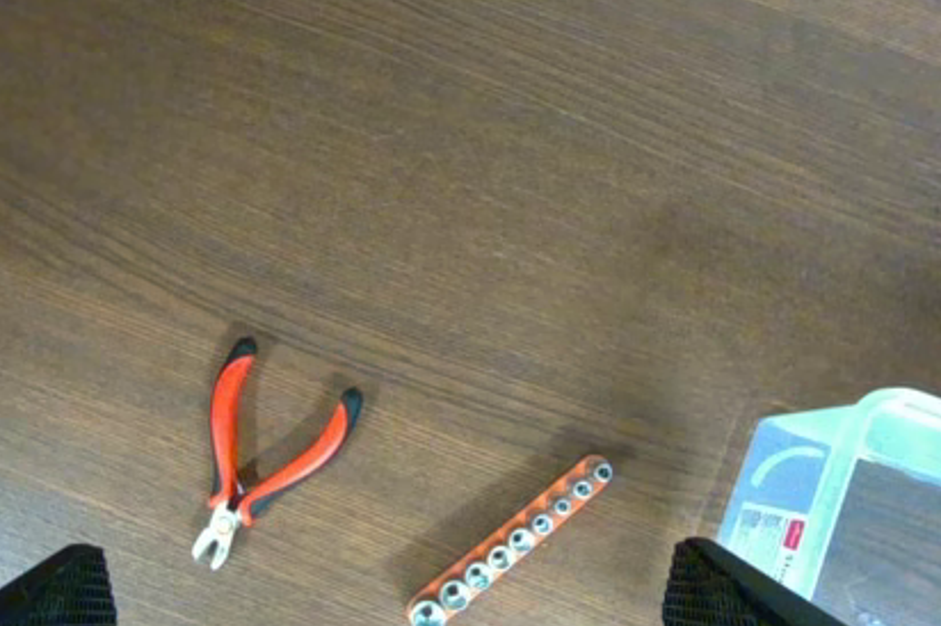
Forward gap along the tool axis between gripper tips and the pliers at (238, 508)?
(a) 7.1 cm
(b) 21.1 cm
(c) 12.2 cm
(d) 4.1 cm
(b)
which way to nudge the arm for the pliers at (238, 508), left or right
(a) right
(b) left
(b)
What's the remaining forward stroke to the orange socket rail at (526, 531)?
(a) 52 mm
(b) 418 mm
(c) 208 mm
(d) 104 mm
(c)
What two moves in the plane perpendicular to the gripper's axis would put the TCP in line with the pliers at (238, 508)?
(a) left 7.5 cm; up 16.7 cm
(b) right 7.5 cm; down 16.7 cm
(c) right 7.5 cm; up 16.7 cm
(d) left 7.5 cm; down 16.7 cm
(d)
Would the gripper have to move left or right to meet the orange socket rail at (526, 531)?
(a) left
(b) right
(b)
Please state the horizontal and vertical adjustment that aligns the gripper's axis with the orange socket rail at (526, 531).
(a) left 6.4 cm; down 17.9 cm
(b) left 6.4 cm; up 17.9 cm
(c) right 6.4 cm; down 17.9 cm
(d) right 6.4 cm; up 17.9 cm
(c)
